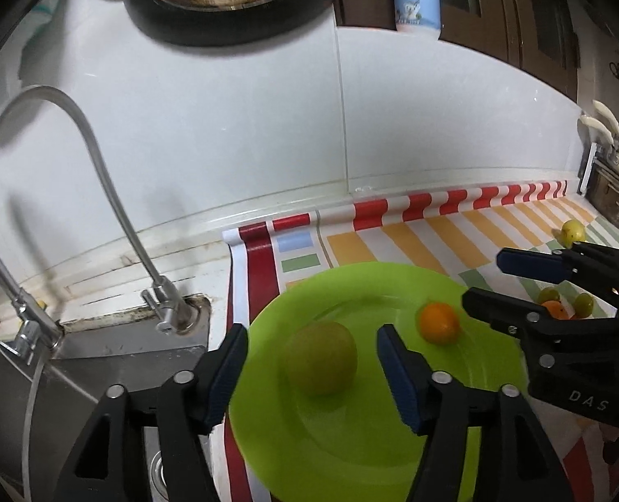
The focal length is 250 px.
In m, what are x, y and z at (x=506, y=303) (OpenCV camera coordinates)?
(0.100, 0.025, 0.097)

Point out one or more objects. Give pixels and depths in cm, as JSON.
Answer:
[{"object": "green fruit", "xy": [320, 358], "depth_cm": 14.0}, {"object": "lime plate", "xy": [356, 457], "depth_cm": 11.7}]

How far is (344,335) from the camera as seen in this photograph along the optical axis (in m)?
0.150

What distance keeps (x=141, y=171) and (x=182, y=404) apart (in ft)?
0.880

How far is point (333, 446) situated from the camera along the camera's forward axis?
0.125 m

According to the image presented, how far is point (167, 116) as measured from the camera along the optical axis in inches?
8.07

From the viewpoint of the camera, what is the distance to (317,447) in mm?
125

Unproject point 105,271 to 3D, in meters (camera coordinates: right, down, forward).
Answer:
(-0.292, 0.024, 0.273)

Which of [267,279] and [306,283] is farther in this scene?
[267,279]

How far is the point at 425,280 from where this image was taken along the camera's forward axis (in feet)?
0.702

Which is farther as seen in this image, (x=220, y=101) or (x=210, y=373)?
(x=220, y=101)

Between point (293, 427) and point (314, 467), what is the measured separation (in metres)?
0.032

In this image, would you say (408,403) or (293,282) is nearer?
(408,403)

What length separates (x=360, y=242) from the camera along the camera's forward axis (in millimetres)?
297

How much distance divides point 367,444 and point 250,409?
0.264ft

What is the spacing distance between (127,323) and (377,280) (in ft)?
0.988

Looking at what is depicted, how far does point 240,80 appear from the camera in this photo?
203mm

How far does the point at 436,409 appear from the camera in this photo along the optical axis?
0.061 metres
